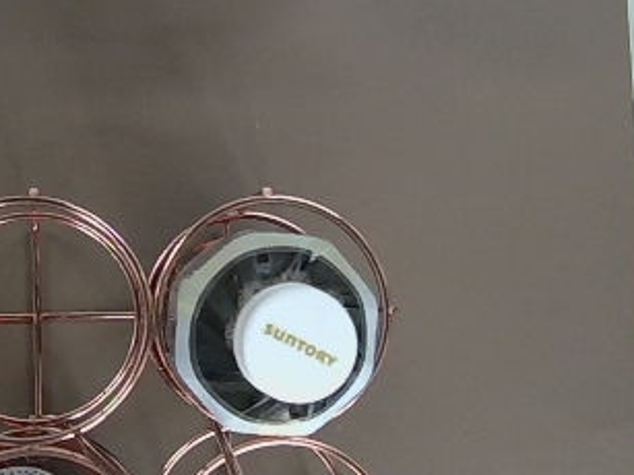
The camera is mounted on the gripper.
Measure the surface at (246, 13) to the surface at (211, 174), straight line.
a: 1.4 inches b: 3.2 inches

b

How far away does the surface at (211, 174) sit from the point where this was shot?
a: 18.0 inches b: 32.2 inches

a

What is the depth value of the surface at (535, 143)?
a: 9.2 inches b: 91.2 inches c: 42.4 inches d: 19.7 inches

d

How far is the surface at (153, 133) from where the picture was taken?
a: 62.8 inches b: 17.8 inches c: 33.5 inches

b

